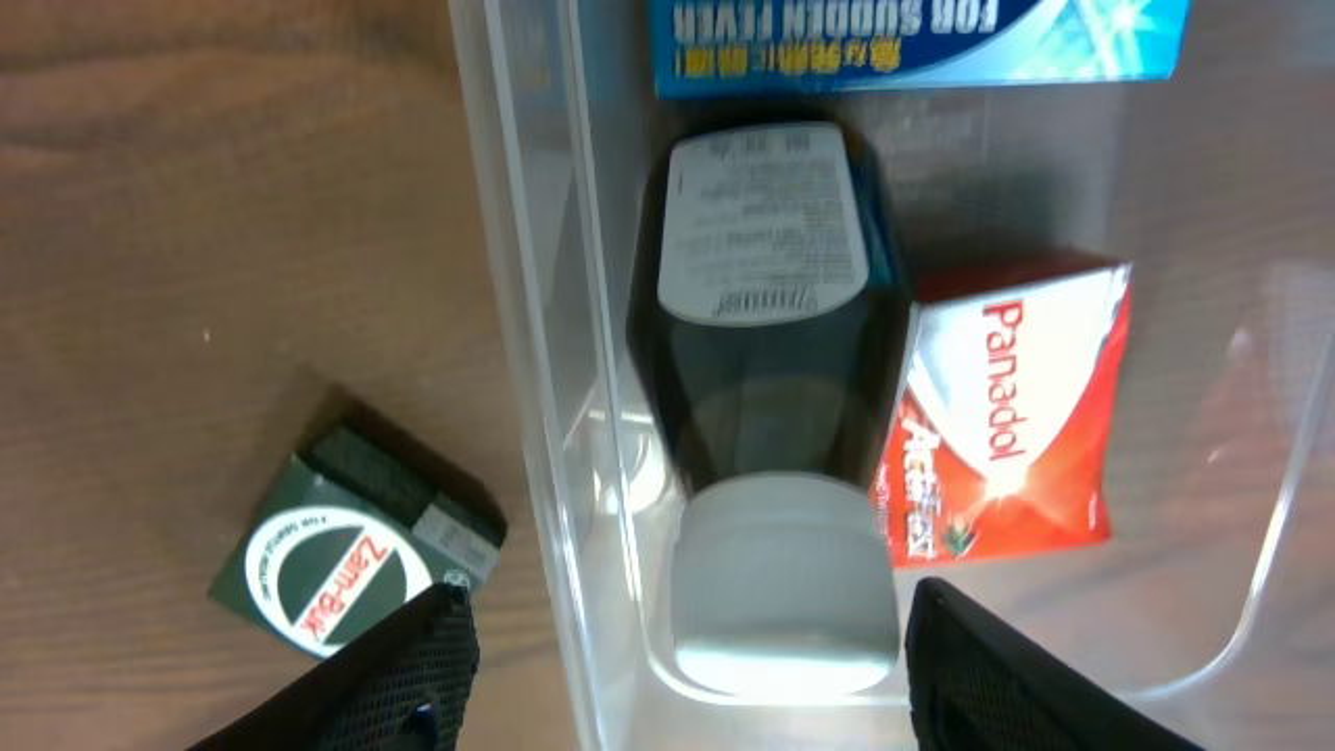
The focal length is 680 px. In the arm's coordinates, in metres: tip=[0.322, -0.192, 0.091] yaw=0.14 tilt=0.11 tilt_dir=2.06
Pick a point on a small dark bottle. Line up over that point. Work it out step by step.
Small dark bottle: pixel (766, 301)
Going straight down, the gripper lands at: (666, 616)
Offset right in the image ≈ 0.014 m
Offset up in the image ≈ 0.038 m
Image right, in the arm's axes = (cos(yaw), sin(yaw)) = (cos(0.14), sin(0.14)) = (0.990, 0.140)
Image up, in the arm's axes = (-sin(yaw), cos(yaw)) = (-0.140, 0.990)
Move = offset right · image right + offset up · image up = 0.014 · (0.990, 0.140) + 0.038 · (-0.140, 0.990) = (0.009, 0.040) m
Target = tip + move = (0.322, -0.192) + (0.009, 0.040) = (0.331, -0.152) m
Length of the move = √(0.009² + 0.040²) = 0.041 m
Lined up before moving (within 0.02 m)? 0.041 ≥ 0.02, so no
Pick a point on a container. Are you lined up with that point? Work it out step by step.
Container: pixel (1171, 176)
Going straight down, the gripper lands at: (666, 616)
Offset right in the image ≈ 0.119 m
Offset up in the image ≈ 0.056 m
Image right, in the arm's axes = (cos(yaw), sin(yaw)) = (cos(0.14), sin(0.14)) = (0.990, 0.140)
Image up, in the arm's axes = (-sin(yaw), cos(yaw)) = (-0.140, 0.990)
Move = offset right · image right + offset up · image up = 0.119 · (0.990, 0.140) + 0.056 · (-0.140, 0.990) = (0.110, 0.072) m
Target = tip + move = (0.322, -0.192) + (0.110, 0.072) = (0.432, -0.120) m
Length of the move = √(0.110² + 0.072²) = 0.131 m
Lined up (within 0.02 m)? 0.131 ≥ 0.02, so no
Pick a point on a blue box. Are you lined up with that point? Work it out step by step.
Blue box: pixel (735, 44)
Going straight down, the gripper lands at: (666, 616)
Offset right in the image ≈ 0.009 m
Offset up in the image ≈ 0.079 m
Image right, in the arm's axes = (cos(yaw), sin(yaw)) = (cos(0.14), sin(0.14)) = (0.990, 0.140)
Image up, in the arm's axes = (-sin(yaw), cos(yaw)) = (-0.140, 0.990)
Move = offset right · image right + offset up · image up = 0.009 · (0.990, 0.140) + 0.079 · (-0.140, 0.990) = (-0.002, 0.079) m
Target = tip + move = (0.322, -0.192) + (-0.002, 0.079) = (0.320, -0.113) m
Length of the move = √((-0.002)² + 0.079²) = 0.079 m
Lined up (within 0.02 m)? 0.079 ≥ 0.02, so no
